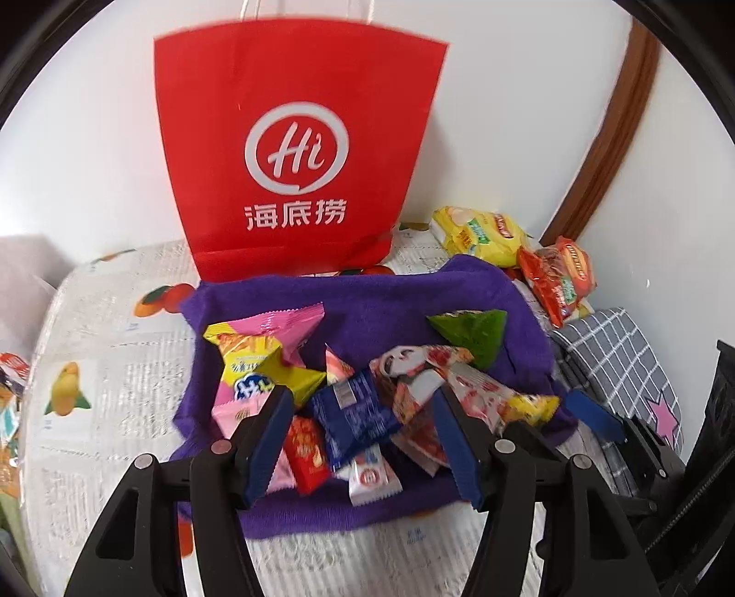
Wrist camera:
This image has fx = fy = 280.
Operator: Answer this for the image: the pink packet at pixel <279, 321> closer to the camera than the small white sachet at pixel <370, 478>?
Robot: nope
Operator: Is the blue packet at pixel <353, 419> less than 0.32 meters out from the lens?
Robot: yep
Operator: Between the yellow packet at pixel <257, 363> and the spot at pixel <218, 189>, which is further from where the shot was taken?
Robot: the spot at pixel <218, 189>
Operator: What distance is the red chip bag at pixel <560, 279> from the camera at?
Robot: 0.331 meters
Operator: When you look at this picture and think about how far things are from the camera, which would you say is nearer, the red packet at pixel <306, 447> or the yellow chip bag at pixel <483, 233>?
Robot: the red packet
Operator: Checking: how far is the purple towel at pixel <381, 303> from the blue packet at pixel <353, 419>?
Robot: 0.152 meters
